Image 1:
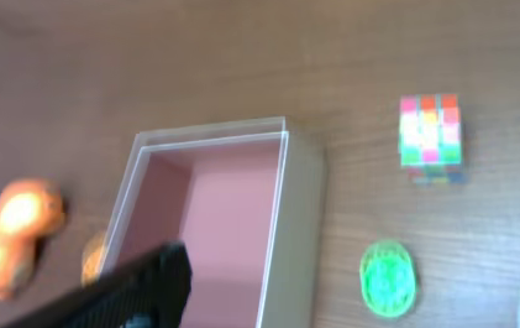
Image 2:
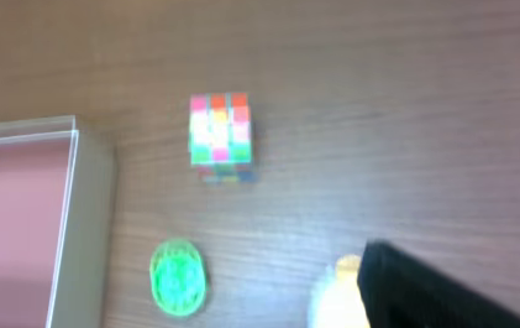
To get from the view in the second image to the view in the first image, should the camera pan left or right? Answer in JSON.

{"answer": "left"}

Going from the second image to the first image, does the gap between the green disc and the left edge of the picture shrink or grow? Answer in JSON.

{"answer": "grow"}

